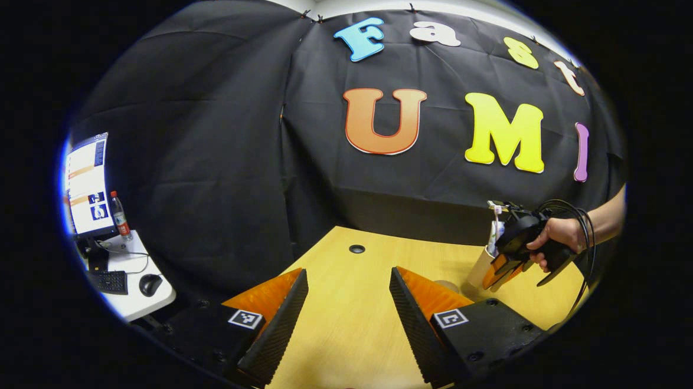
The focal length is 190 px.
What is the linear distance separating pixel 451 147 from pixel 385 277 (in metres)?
0.525

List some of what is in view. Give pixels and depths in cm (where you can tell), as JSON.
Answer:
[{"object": "pale wooden tabletop", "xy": [342, 320], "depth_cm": 31.6}, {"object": "faint tan disc", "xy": [447, 285]}, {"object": "cup", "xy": [481, 267]}]

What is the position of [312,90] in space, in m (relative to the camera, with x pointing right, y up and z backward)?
(-0.144, 0.485, -0.650)

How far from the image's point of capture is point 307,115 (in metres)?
0.671

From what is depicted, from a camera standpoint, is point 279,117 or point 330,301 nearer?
point 330,301

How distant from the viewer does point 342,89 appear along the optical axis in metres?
0.652

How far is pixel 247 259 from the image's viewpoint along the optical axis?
696 mm

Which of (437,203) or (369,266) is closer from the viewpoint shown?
(369,266)

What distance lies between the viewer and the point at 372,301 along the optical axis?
0.378 meters

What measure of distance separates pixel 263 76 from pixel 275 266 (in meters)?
0.985

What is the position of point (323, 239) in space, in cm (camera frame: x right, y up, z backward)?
(-8.8, -19.1, -67.4)

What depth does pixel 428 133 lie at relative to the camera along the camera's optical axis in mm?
575

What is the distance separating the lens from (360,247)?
632mm

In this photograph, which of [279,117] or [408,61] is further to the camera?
[279,117]

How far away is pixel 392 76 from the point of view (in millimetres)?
573

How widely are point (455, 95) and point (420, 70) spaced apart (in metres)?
0.178

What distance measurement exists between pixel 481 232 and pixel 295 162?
824 millimetres

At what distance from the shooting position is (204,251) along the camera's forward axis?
0.554 m
